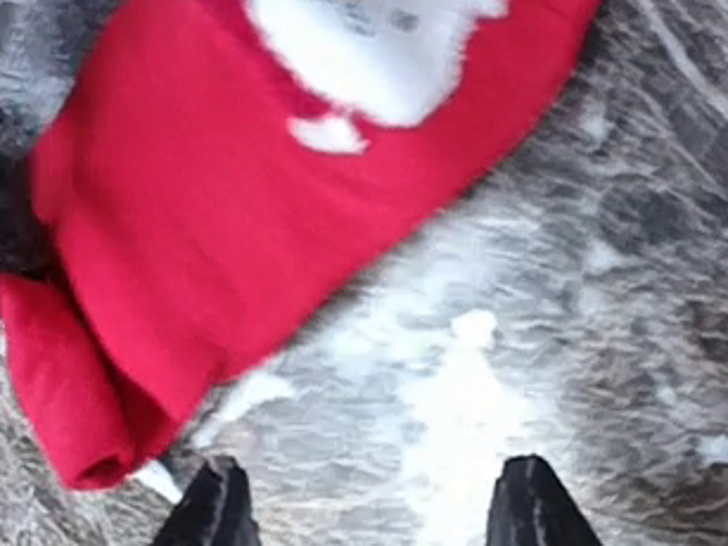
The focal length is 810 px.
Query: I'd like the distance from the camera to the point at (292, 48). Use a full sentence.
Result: The point at (292, 48) lies at roughly 14.2 cm from the camera.
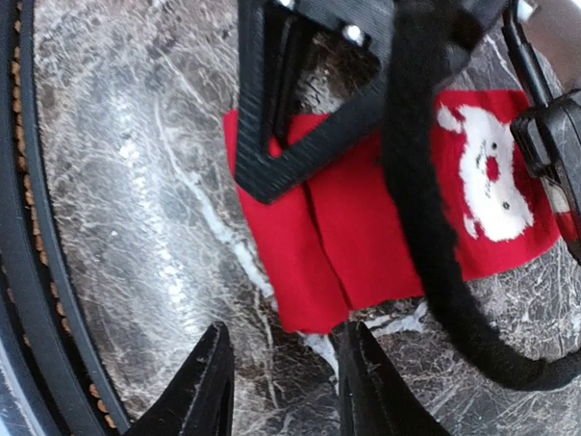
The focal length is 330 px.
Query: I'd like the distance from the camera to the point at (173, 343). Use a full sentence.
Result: The point at (173, 343) lies at roughly 12.3 cm from the camera.
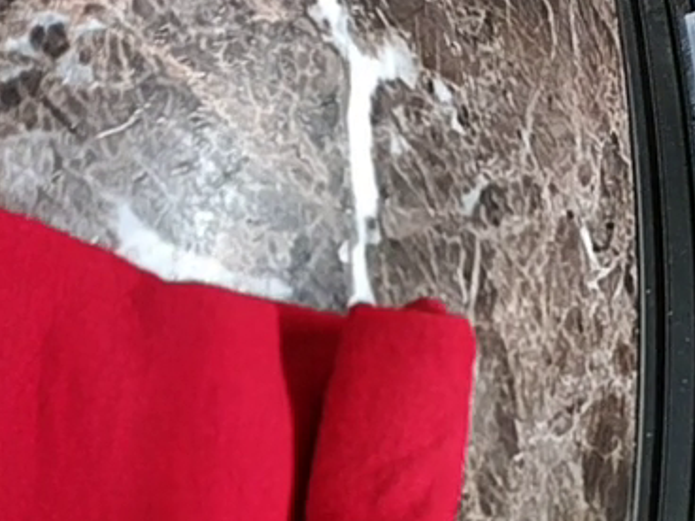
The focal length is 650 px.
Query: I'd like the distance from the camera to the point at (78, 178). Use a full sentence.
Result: The point at (78, 178) lies at roughly 8.2 cm from the camera.
